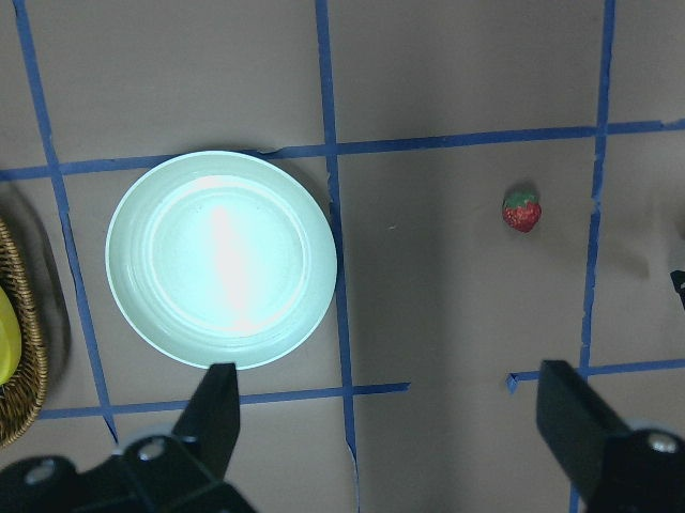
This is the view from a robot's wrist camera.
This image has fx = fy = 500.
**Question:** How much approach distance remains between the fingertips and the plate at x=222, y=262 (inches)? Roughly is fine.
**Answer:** 11 in

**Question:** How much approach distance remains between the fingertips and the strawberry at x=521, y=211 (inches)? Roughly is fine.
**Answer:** 11 in

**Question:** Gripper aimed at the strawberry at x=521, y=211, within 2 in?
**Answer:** No

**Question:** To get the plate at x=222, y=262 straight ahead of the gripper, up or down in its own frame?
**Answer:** Down

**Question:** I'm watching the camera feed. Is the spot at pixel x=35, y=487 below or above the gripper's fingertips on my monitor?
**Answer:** Below

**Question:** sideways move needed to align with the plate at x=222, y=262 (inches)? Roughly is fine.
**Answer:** 5 in left

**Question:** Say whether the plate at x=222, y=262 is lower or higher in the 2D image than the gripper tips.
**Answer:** Higher

